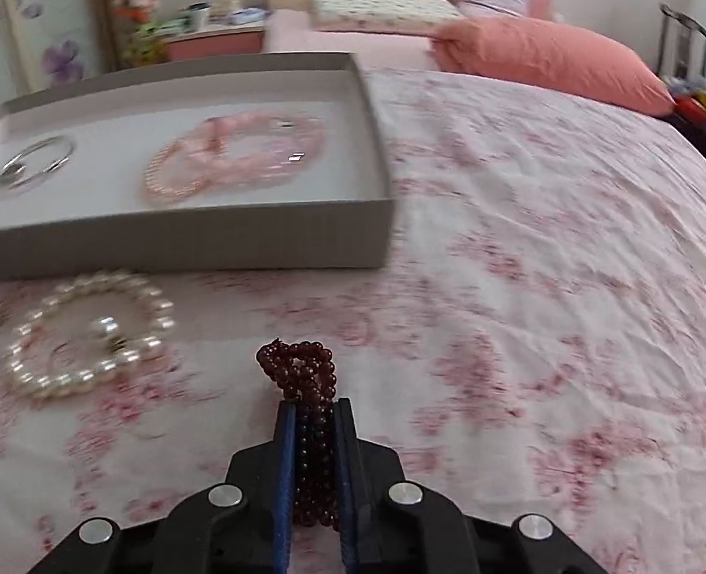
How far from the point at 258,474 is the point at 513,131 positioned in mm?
298

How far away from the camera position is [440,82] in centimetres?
34.8

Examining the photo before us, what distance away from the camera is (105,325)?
5.41 inches

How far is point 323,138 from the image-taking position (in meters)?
0.243

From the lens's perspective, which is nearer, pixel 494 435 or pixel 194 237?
pixel 494 435

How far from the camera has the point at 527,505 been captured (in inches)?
4.40

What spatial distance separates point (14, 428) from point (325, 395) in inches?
4.68

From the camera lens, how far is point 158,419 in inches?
4.90

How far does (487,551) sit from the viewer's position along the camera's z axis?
6.2cm

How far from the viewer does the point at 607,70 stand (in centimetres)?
93.5

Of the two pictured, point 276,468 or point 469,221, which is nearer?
point 276,468

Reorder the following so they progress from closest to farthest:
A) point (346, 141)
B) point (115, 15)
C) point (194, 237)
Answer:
1. point (194, 237)
2. point (346, 141)
3. point (115, 15)

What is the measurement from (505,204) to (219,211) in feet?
0.497

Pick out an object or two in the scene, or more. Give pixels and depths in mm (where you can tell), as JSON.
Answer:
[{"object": "floral bedspread", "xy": [554, 273], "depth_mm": 184}, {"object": "dark red bead bracelet", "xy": [306, 373]}]

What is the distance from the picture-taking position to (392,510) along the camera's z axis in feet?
0.223

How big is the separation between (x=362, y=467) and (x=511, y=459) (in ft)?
0.222

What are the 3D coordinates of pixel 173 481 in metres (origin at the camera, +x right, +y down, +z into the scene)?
(-0.054, 0.059, 0.111)

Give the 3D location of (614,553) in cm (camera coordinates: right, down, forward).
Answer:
(8.9, 8.4, 9.8)
